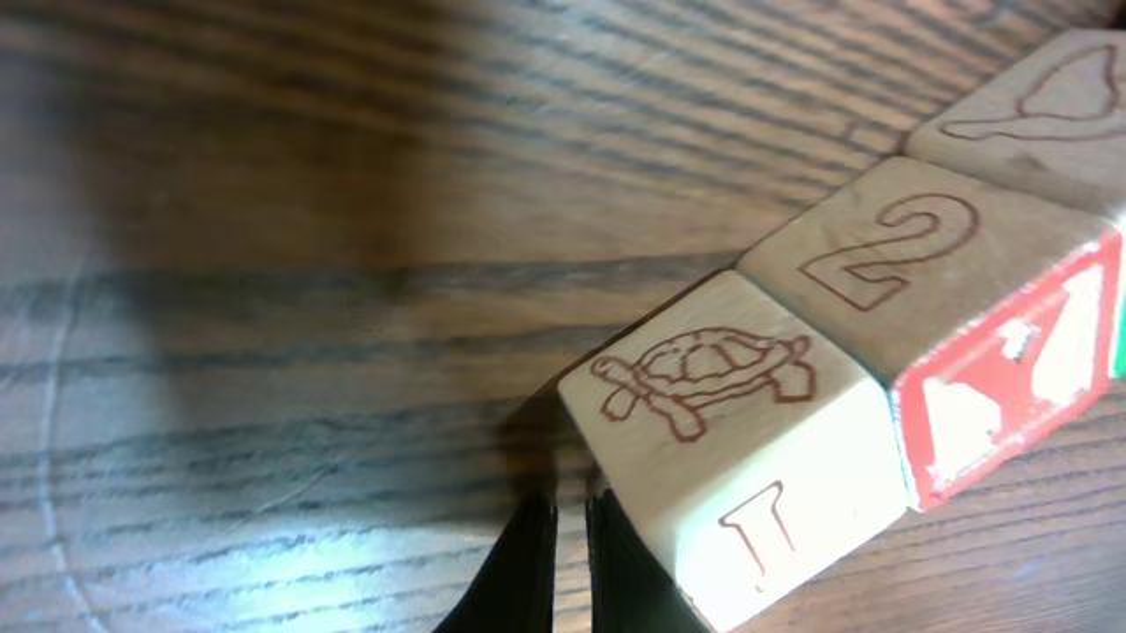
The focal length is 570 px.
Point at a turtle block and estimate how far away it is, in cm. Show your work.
Position in the image: (732, 414)
Endpoints: (662, 312), (828, 563)
Size in the image = √((828 − 662)² + (563 − 312)²) = 301 px
True size ≈ 4.0 cm
Depth = focal length × true size / size in the image = 570 × 4.0 / 301 = 7.6 cm
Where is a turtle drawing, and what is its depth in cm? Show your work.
Position in the image: (709, 366)
Endpoints: (602, 412), (805, 353)
Size in the image = √((805 − 602)² + (412 − 353)²) = 211 px
True size ≈ 2.7 cm
Depth = focal length × true size / size in the image = 570 × 2.7 / 211 = 7.3 cm
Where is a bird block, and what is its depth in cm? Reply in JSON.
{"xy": [1030, 134], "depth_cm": 7.5}
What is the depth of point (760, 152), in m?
0.075
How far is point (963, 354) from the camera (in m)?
0.066
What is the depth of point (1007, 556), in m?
0.172
